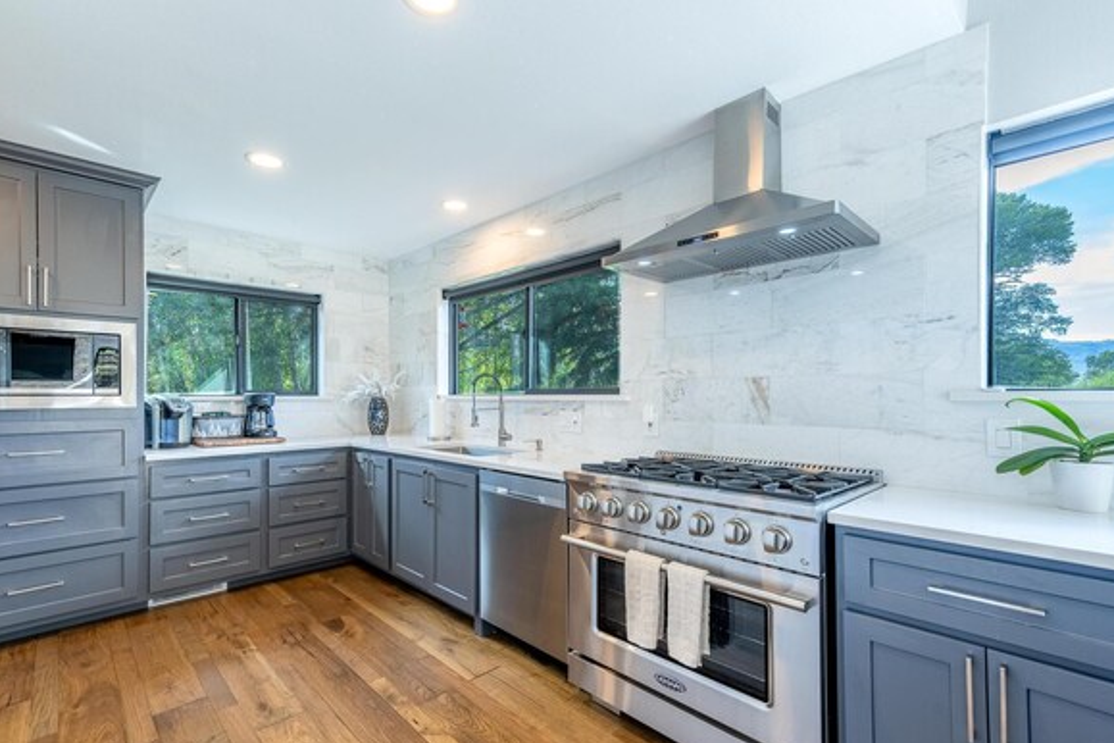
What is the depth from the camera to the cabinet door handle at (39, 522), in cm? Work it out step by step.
Opposite edges: (5, 525), (65, 518)
Actual span parallel to the image plane: about 29.5 cm
Span in the image = sqrt((65 - 5)^2 + (525 - 518)^2) = 60 px
Focal length: about 530 px
Depth = focal length * actual span / span in the image = 530 * 29.5 / 60 = 260.6 cm
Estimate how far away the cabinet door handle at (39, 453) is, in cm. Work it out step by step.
Opposite edges: (5, 455), (65, 452)
Actual span parallel to the image plane: about 29.8 cm
Span in the image = sqrt((65 - 5)^2 + (455 - 452)^2) = 60 px
Depth = focal length * actual span / span in the image = 530 * 29.8 / 60 = 263.2 cm
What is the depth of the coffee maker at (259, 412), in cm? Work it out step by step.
Opposite edges: (259, 393), (259, 437)
Actual span parallel to the image plane: about 31.6 cm
Span in the image = 437 - 393 = 44 px
Depth = focal length * actual span / span in the image = 530 * 31.6 / 44 = 380.6 cm
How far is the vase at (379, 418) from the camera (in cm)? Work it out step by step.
Opposite edges: (377, 394), (377, 436)
Actual span parallel to the image plane: about 32.4 cm
Span in the image = 436 - 394 = 42 px
Depth = focal length * actual span / span in the image = 530 * 32.4 / 42 = 408.9 cm
